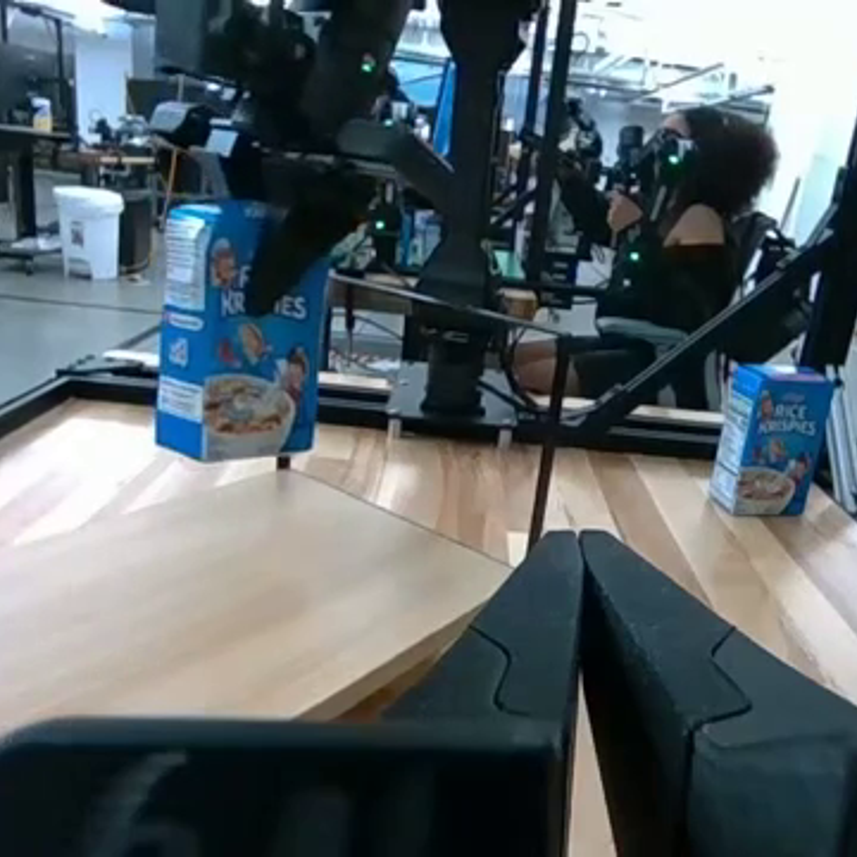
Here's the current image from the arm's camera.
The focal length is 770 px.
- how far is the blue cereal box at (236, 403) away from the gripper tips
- 13.2 in.
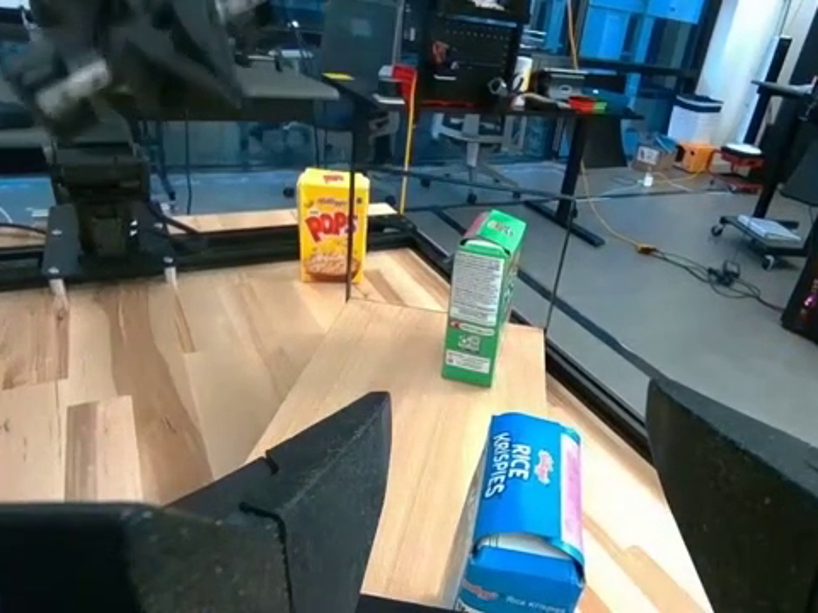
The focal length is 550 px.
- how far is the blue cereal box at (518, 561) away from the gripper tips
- 3.3 in.
